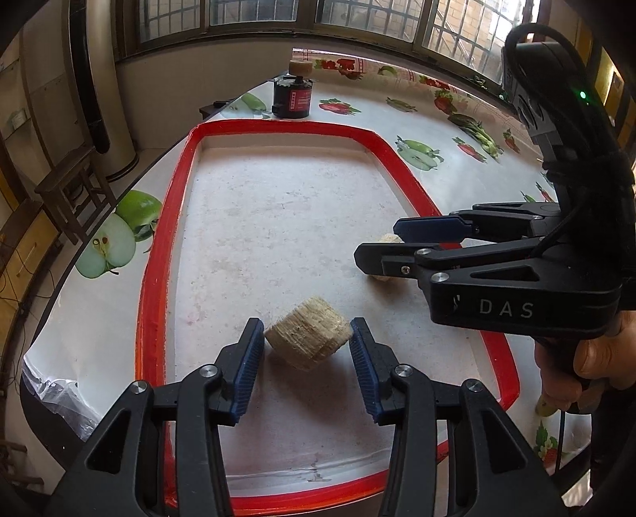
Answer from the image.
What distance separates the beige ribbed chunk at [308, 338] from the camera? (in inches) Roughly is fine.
4

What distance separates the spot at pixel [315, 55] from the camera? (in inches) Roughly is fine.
16

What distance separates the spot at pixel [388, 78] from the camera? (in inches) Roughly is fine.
17

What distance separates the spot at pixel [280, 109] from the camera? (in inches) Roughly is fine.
12

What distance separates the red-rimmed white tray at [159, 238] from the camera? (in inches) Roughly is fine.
5

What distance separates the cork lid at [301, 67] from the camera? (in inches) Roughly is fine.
10

